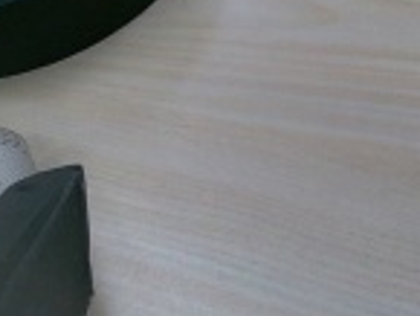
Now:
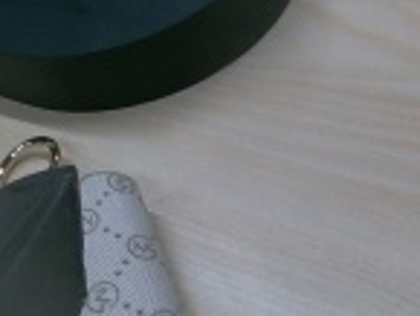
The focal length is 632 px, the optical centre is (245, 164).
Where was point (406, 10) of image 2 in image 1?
out of view
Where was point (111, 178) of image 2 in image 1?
out of view
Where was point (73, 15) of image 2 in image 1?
out of view
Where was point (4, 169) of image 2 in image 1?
out of view
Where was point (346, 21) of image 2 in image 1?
out of view
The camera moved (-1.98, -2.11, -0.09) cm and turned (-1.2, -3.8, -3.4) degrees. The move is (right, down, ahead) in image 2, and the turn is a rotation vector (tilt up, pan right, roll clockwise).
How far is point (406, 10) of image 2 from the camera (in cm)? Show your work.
In image 1: out of view, so can't triangulate
Depth: about 23.3 cm
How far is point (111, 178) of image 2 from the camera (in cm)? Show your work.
In image 1: out of view, so can't triangulate
Depth: about 18.6 cm
